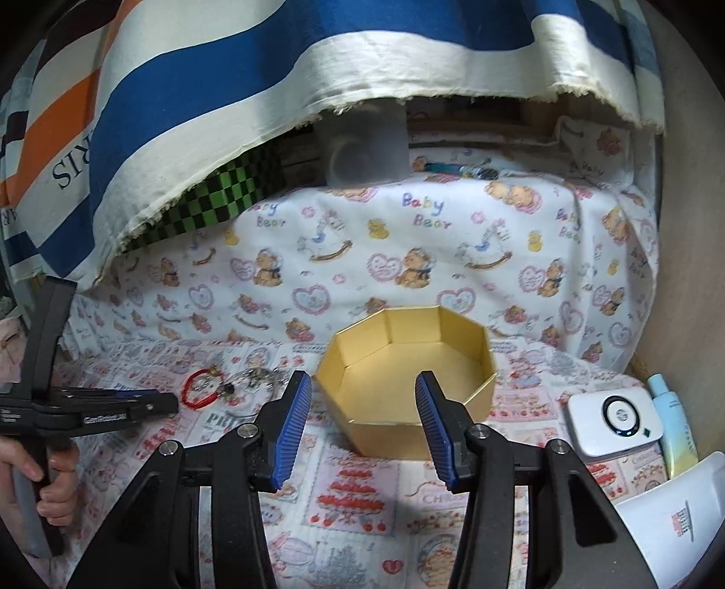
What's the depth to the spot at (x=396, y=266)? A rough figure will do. 23 centimeters
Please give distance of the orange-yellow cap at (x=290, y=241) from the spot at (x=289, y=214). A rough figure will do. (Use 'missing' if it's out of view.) missing
